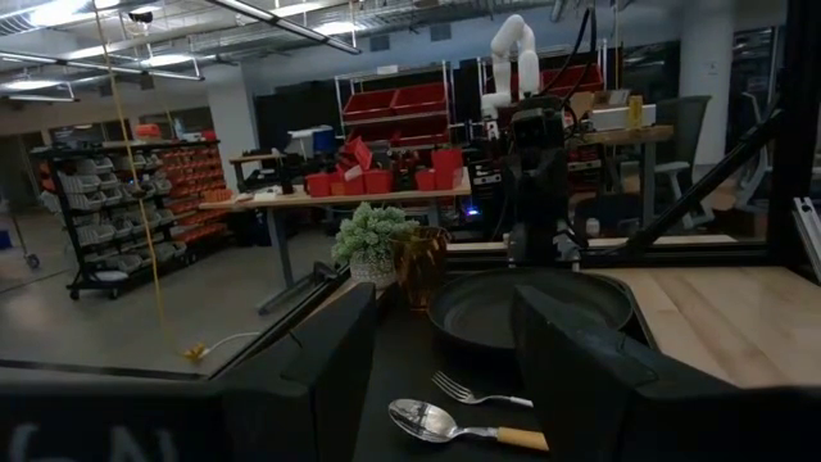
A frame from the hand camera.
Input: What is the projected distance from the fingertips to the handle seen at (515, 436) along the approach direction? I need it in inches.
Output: 6.6 inches
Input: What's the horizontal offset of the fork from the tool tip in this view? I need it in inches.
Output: 1.2 inches to the right
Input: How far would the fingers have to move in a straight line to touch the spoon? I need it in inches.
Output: 11.3 inches
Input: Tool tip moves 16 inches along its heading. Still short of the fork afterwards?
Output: no
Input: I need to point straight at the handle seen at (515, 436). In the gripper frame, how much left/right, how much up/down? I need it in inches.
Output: 2.9 inches to the right and 8.5 inches down
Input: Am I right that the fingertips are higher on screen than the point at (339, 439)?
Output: yes
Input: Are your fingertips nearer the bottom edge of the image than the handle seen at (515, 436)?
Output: no
